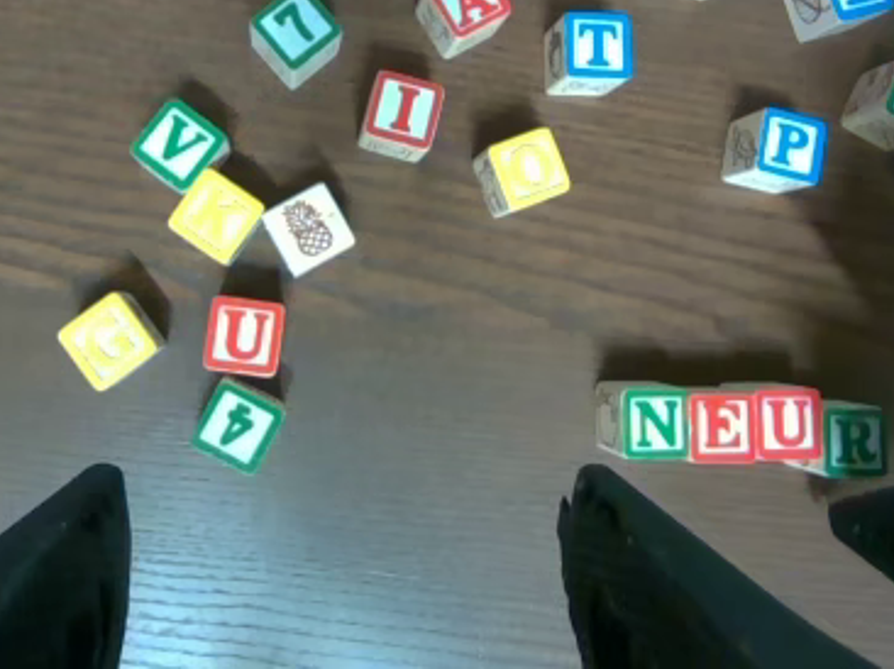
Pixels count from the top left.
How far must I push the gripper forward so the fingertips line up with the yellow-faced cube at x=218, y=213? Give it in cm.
roughly 23.0 centimeters
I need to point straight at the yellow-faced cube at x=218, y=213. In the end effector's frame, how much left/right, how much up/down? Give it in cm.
left 5.1 centimeters, down 6.8 centimeters
